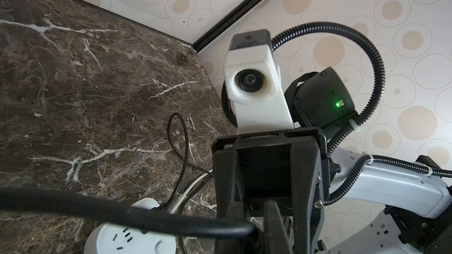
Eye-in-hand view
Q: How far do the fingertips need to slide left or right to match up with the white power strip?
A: Left 15.7 centimetres.
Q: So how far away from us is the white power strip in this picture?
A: About 23.9 centimetres.
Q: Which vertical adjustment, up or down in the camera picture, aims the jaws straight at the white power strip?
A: Down.
